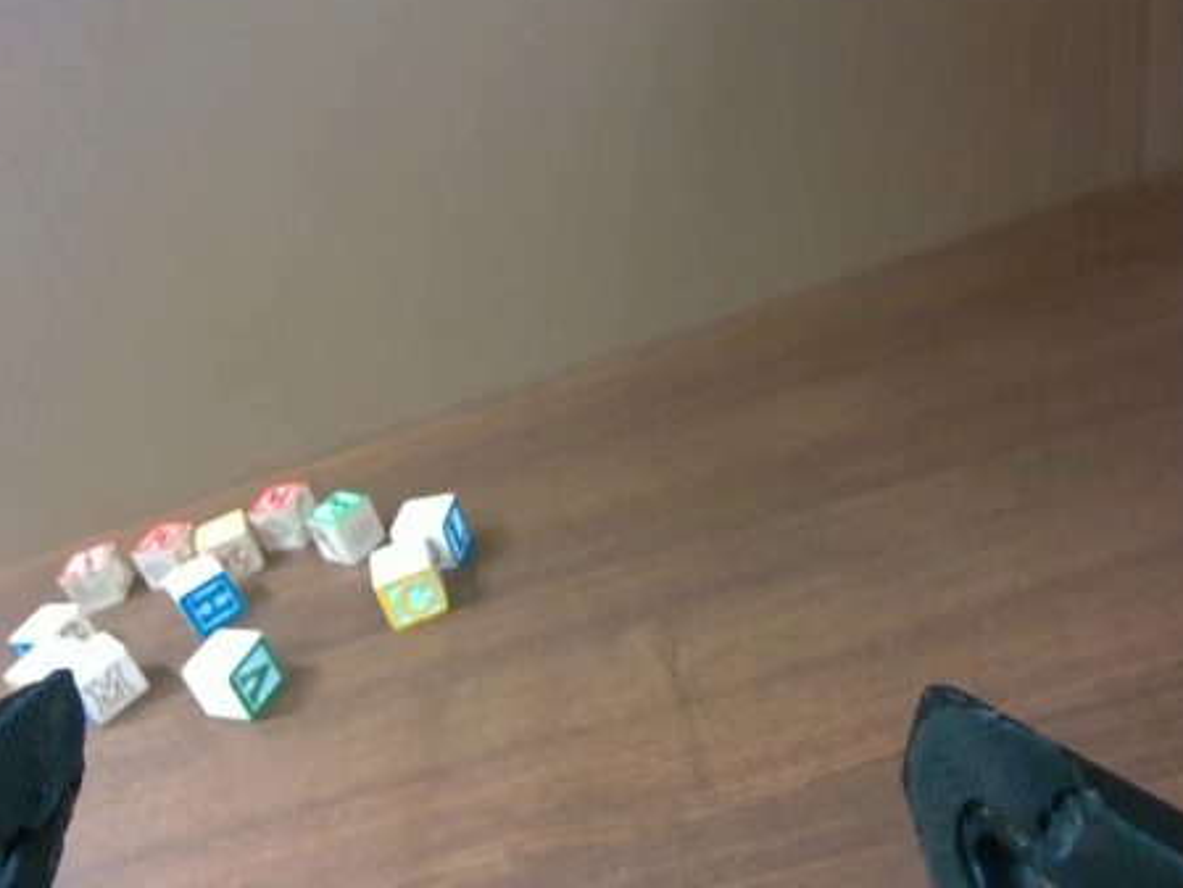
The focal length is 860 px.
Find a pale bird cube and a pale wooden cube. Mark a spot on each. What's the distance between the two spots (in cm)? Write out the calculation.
Pale bird cube: pixel (430, 520), depth ≈ 45.3 cm
Pale wooden cube: pixel (283, 504), depth ≈ 52.8 cm
Difference in the image plane ≈ 9.7 cm
Depth difference = 52.8 - 45.3 = 7.5 cm
Total distance = √(difference in the image plane² + depth difference²) = √(9.7² + 7.5²) = 12.3 cm
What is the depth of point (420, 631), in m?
0.421
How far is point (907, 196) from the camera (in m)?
0.610
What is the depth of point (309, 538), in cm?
53.3
